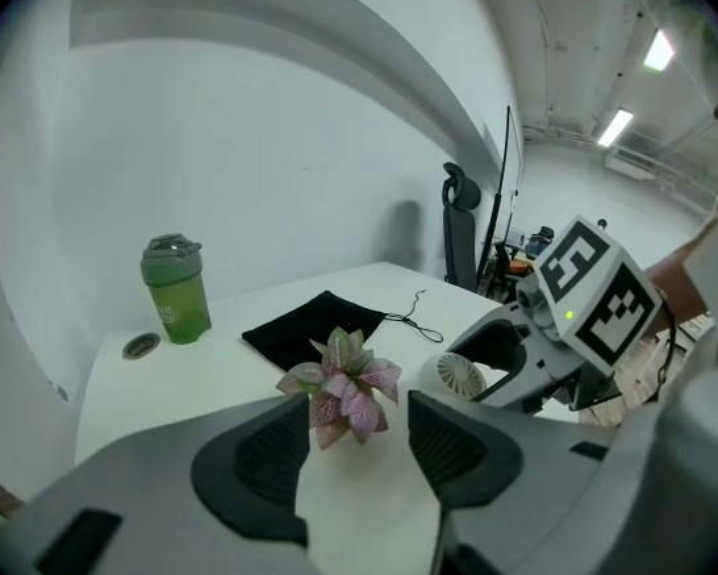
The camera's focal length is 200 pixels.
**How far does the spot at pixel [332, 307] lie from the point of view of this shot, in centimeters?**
Depth: 36.9 centimeters.

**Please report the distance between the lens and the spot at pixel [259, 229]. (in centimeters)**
Close to 45.9 centimeters.

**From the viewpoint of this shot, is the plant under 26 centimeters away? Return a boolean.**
True

